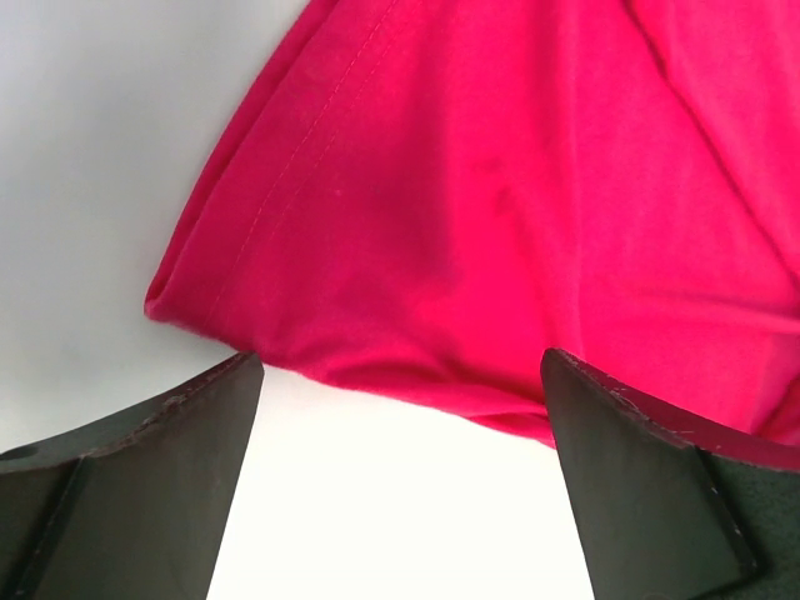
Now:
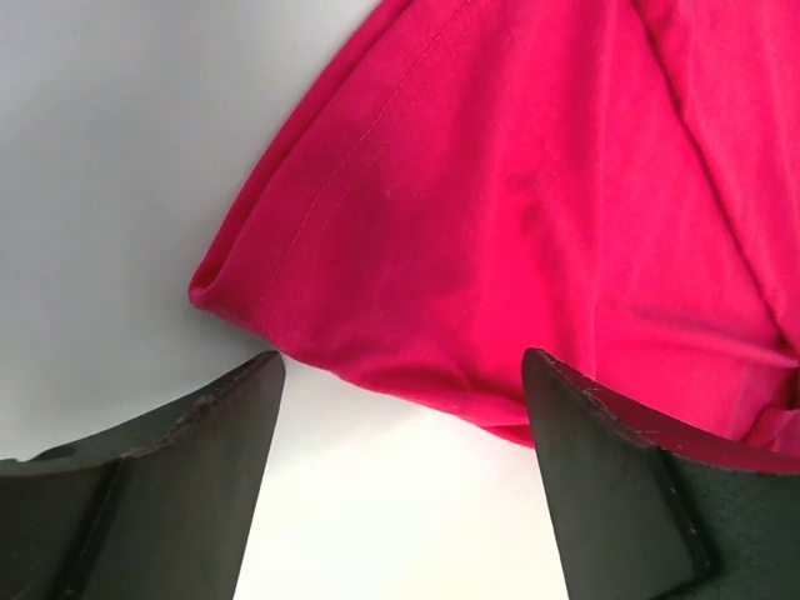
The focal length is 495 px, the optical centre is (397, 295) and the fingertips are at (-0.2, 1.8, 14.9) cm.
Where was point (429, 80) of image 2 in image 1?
[373, 72]
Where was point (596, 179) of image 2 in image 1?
[568, 157]
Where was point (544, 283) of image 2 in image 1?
[522, 268]
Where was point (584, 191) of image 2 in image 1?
[555, 171]
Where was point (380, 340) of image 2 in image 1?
[344, 338]
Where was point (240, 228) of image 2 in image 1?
[185, 241]
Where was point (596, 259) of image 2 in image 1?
[575, 240]
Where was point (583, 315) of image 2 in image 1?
[565, 298]
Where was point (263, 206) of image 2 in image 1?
[206, 218]
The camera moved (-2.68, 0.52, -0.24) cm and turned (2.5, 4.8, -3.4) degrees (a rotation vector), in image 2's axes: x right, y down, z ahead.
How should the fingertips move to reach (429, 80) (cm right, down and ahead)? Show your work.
Same point in image 1: (373, 72)
Lens distortion: small
Without the rotation = (373, 72) rotated by (-2.5, -4.8, 3.4) degrees = (345, 94)
Parallax in x = 345 − 429 = -84 px
Pixels from centre = 345 − 397 = -52 px
Depth = (focal length × move right − pixels from centre × move ahead) / parallax = (495 × (-2.68) − (-52) × (-0.24)) / (-84) = (-1326.6 − 12.48) / (-84) = -1339.08 / (-84) = 15.9 cm
Right of the camera = (x − centre x) × depth / focal length = (429 − 397) × 15.9 / 495 = 1.0 cm
Down from the camera = (y − centre y) × depth / focal length = (80 − 295) × 15.9 / 495 = -6.9 cm
From the fingertips = (right, down, depth) − fingertips = (1.0, -6.9, 15.9) − (-0.2, 1.8, 14.9) = (1.2, -8.7, 1.0) cm
If I closed now, would that point be between the fingertips? no
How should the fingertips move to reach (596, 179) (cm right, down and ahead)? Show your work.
Same point in image 1: (568, 157)
Lens distortion: small
Without the rotation = (568, 157) rotated by (-2.5, -4.8, 3.4) degrees = (528, 192)
Parallax in x = 528 − 596 = -68 px
Pixels from centre = 528 − 397 = 131 px
Depth = (focal length × move right − pixels from centre × move ahead) / parallax = (495 × (-2.68) − 131 × (-0.24)) / (-68) = (-1326.6 − (-31.44)) / (-68) = -1295.16 / (-68) = 19.0 cm
Right of the camera = (x − centre x) × depth / focal length = (596 − 397) × 19.0 / 495 = 7.6 cm
Down from the camera = (y − centre y) × depth / focal length = (179 − 295) × 19.0 / 495 = -4.5 cm
From the fingertips = (right, down, depth) − fingertips = (7.6, -4.5, 19.0) − (-0.2, 1.8, 14.9) = (7.8, -6.3, 4.1) cm
If I closed now, would that point be between the fingertips? no
